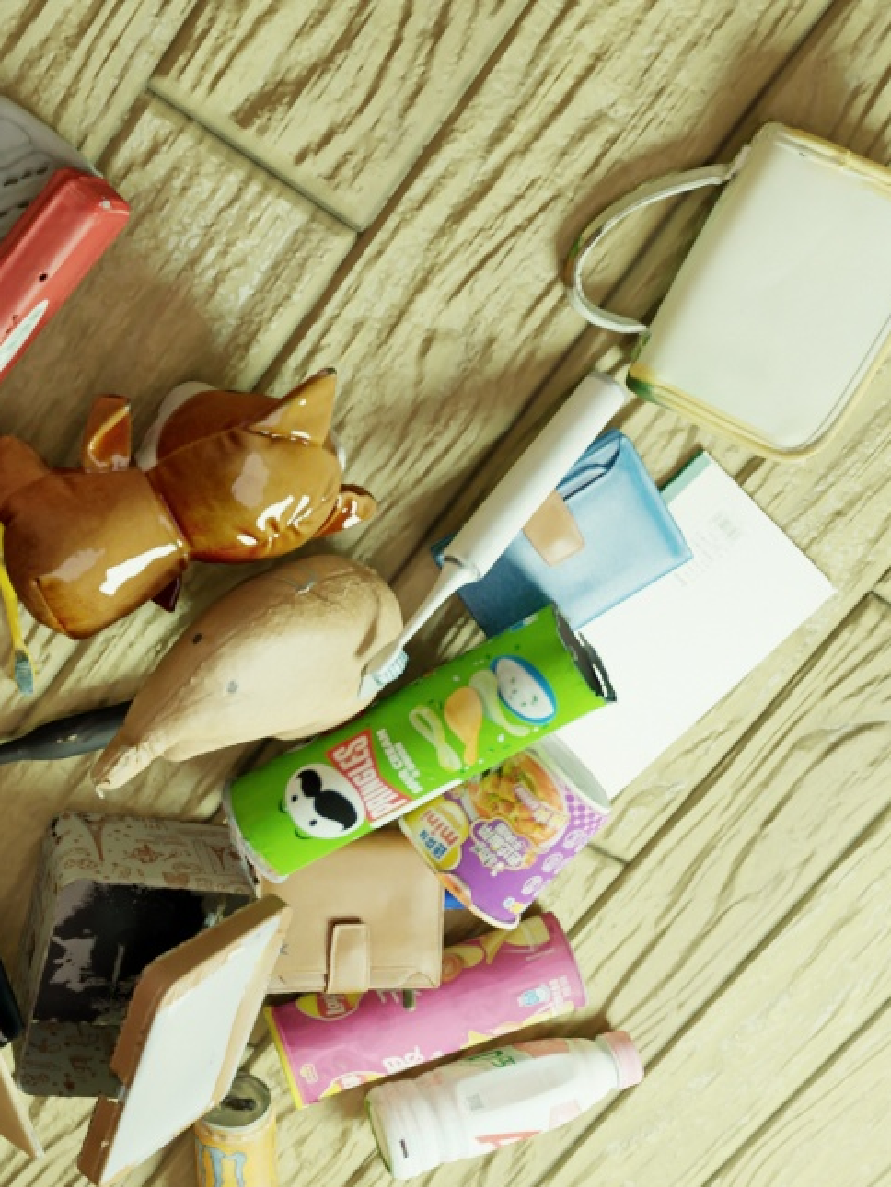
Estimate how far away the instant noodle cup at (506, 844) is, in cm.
105.1
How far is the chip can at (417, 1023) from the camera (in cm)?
115.2
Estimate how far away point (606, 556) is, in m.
0.983
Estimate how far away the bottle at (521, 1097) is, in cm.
121.7
